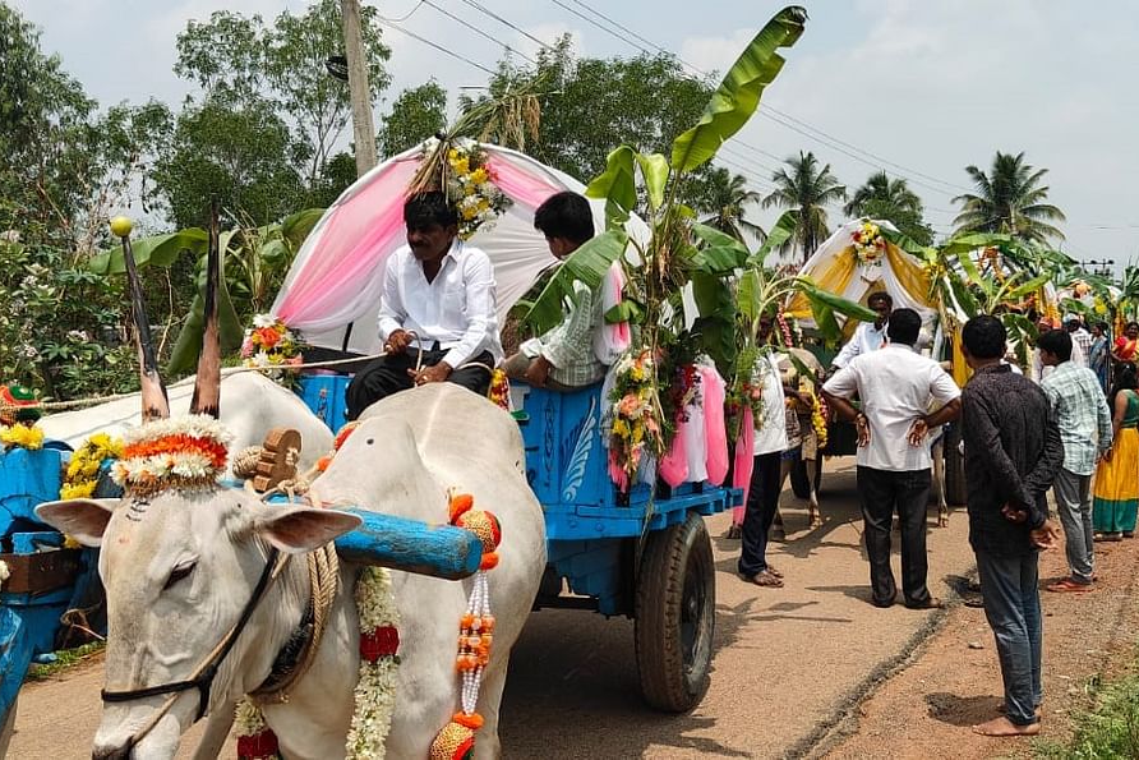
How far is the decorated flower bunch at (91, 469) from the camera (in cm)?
279.3
